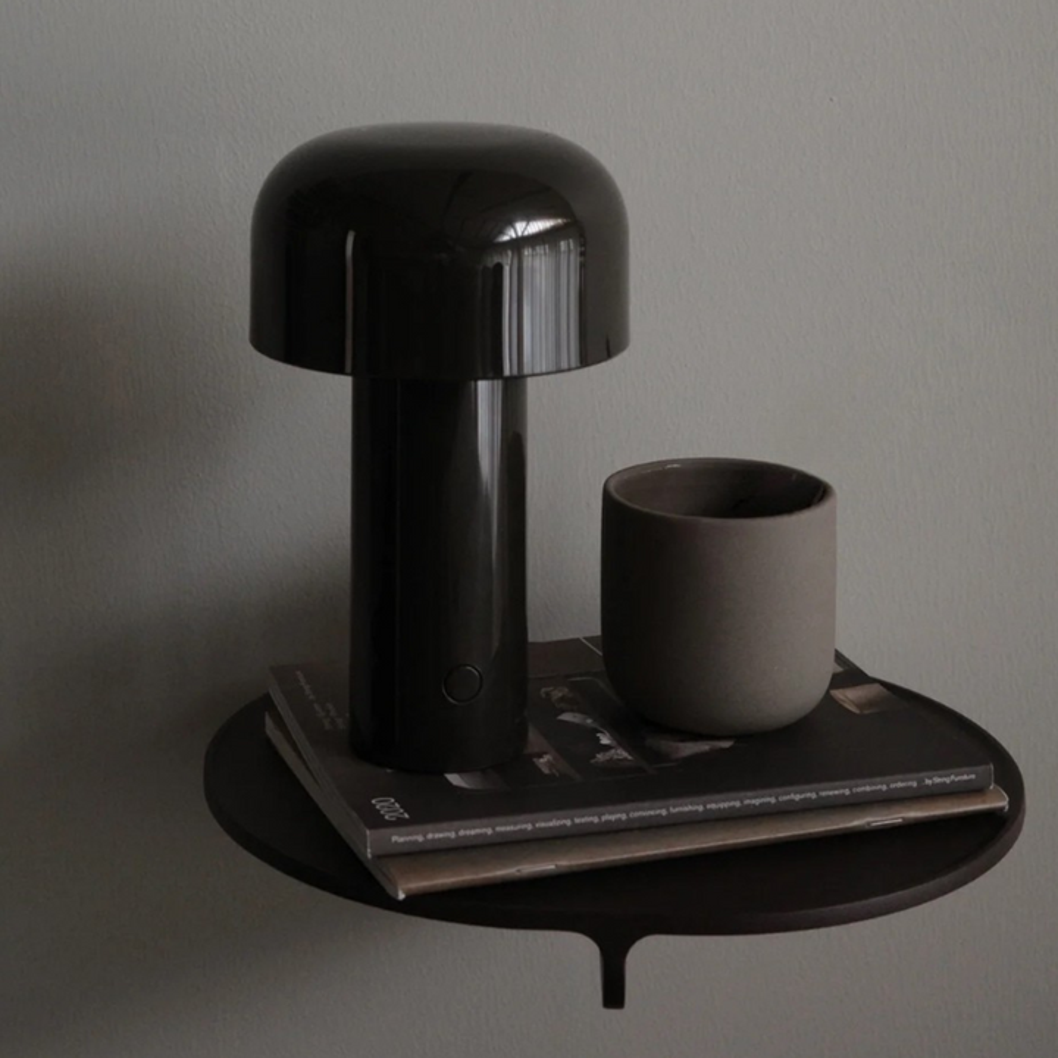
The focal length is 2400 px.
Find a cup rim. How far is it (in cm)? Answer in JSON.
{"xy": [714, 462], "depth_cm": 85.4}
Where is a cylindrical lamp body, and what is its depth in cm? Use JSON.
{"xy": [438, 572], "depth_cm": 76.6}
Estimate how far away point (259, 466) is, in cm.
89.1
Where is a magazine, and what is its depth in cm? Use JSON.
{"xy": [623, 763], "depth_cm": 78.5}
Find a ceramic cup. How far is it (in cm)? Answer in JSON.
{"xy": [719, 591], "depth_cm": 78.6}
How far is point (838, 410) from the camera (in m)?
0.943
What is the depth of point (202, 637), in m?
0.900
